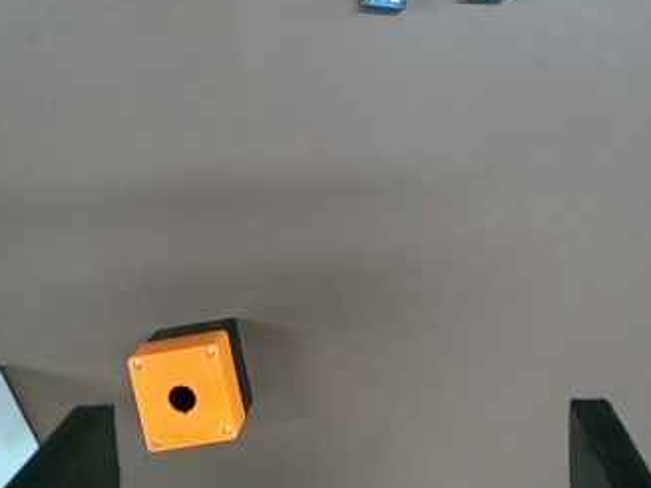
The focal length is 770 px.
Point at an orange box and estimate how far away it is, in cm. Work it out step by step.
Position in the image: (188, 371)
Opposite edges: (135, 396), (245, 376)
Size in the image = √((245 - 135)² + (396 - 376)²) = 112 px
True size ≈ 8.5 cm
Depth = focal length · true size / size in the image = 770 · 8.5 / 112 = 58.4 cm
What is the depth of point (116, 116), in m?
0.637
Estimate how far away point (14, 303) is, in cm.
65.6
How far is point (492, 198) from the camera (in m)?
0.633
